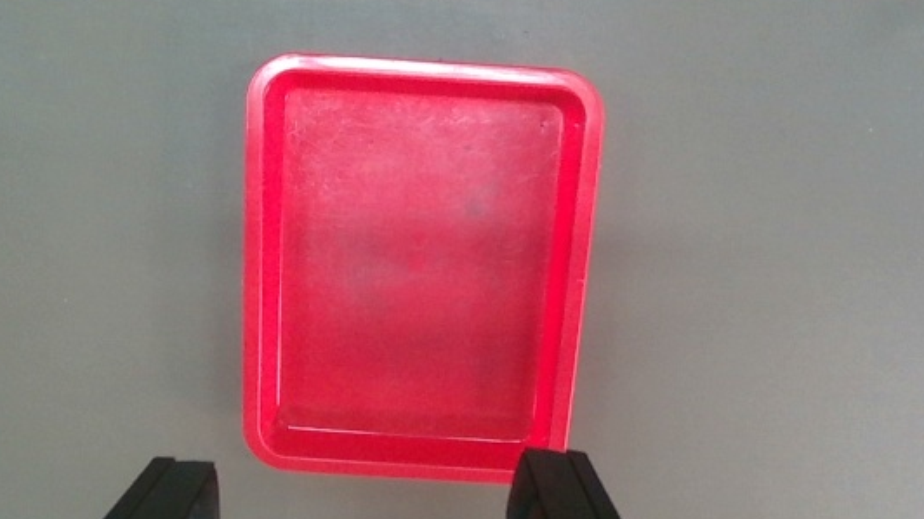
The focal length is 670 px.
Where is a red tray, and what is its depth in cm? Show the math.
Position in the image: (421, 191)
Opposite edges: (402, 476), (427, 62)
Apparent size = √((427 - 402)² + (476 - 62)²) = 415 px
Actual size ≈ 32.9 cm
Depth = focal length · actual size / apparent size = 670 · 32.9 / 415 = 53.1 cm
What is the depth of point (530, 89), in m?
0.504
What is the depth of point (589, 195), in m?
0.506
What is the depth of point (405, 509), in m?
0.591
